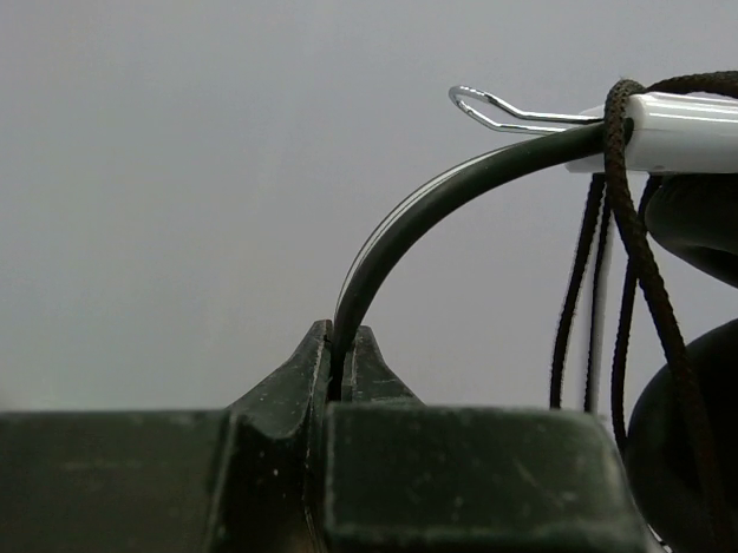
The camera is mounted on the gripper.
point x=263, y=169 camera distance: 0.53 m
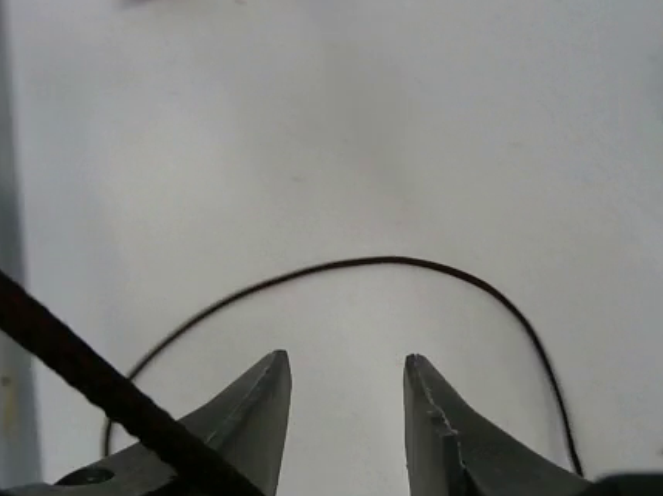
point x=444, y=152 camera distance: 0.41 m
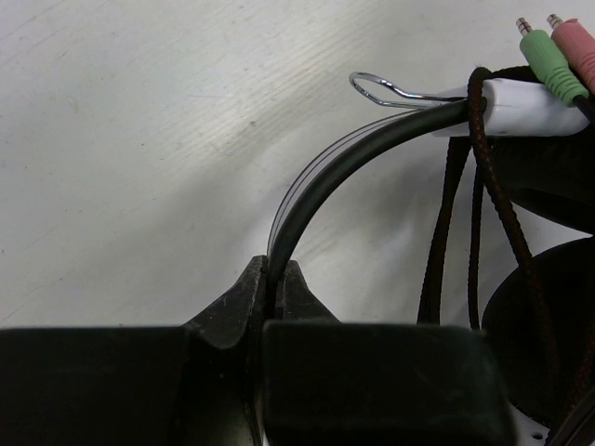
point x=72, y=107 camera distance: 0.18 m
